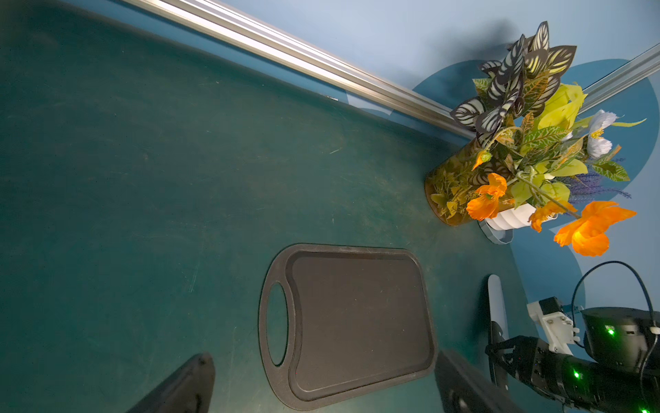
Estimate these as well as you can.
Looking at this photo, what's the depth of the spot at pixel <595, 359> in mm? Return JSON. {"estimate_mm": 293}
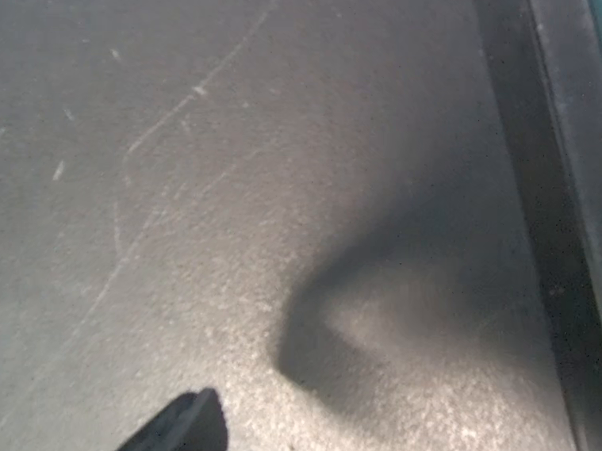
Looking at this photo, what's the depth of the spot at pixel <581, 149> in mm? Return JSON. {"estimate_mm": 84}
